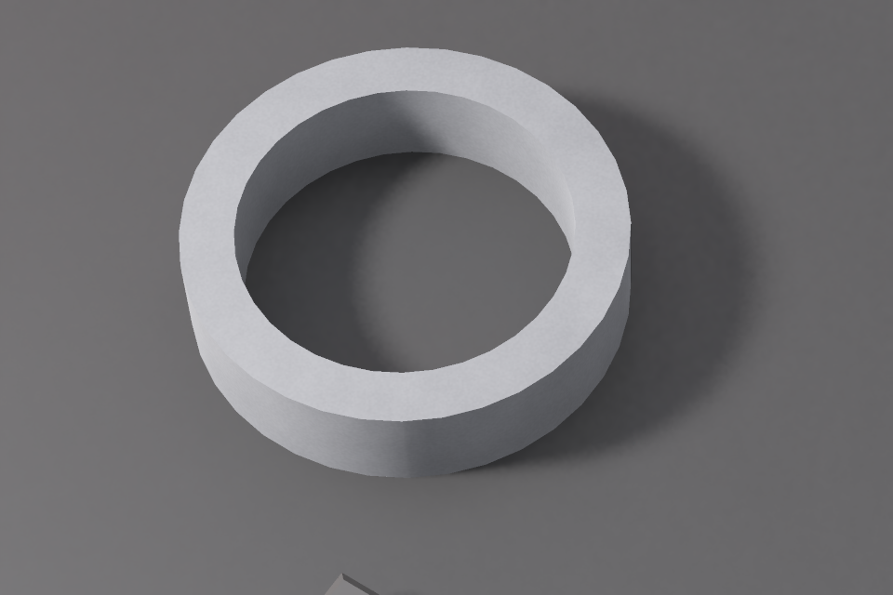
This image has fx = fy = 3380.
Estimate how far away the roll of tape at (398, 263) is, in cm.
74.9
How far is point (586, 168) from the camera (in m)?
0.756
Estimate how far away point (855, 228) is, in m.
0.773
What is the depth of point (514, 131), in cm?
76.8
